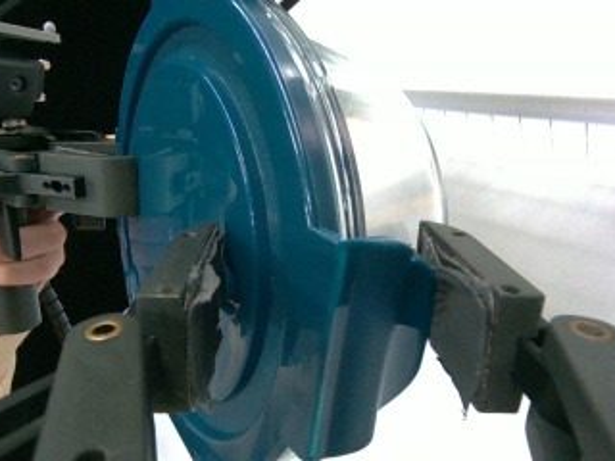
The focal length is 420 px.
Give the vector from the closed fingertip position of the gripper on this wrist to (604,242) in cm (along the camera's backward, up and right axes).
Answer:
(-19.2, -0.2, 20.6)

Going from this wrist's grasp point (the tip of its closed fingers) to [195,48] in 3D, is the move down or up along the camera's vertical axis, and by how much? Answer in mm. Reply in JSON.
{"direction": "up", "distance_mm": 61}

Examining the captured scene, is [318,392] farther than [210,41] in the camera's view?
No

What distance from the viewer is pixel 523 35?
48.9cm

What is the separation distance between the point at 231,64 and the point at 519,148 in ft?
1.20

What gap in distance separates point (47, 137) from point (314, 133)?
193 mm

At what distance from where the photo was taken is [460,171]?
0.41 metres

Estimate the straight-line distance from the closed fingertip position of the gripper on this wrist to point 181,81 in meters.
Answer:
0.07

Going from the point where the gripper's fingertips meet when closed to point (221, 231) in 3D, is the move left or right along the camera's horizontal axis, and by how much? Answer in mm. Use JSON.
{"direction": "left", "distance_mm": 24}

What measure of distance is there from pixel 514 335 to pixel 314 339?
0.111ft

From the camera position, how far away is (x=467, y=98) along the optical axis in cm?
33.2

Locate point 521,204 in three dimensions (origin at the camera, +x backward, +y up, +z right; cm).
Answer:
(-35.5, 2.1, 17.7)

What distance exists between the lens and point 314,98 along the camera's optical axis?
85 mm

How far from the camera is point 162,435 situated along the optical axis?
38.7cm

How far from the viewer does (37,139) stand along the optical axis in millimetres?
208

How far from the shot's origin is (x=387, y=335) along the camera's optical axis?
0.259ft

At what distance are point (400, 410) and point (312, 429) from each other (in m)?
0.26

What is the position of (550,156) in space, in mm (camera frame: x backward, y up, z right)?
(-372, 64, 210)

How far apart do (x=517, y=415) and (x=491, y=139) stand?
259 millimetres

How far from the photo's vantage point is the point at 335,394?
78 millimetres

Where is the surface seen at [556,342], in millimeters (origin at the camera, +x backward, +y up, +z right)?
(-65, -17, 38)

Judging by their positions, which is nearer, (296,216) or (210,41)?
(296,216)

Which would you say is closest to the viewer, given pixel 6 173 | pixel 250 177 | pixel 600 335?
pixel 600 335

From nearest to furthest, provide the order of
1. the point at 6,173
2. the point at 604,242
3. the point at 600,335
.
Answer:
1. the point at 600,335
2. the point at 6,173
3. the point at 604,242

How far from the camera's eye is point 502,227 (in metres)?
0.35

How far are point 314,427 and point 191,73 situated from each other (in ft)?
0.33
